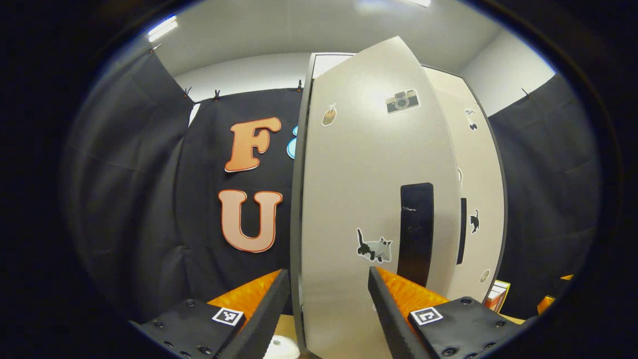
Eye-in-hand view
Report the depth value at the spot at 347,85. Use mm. 311 mm
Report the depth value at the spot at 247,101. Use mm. 907 mm
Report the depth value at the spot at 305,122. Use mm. 358 mm
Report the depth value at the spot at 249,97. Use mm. 914 mm
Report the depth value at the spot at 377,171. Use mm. 248 mm
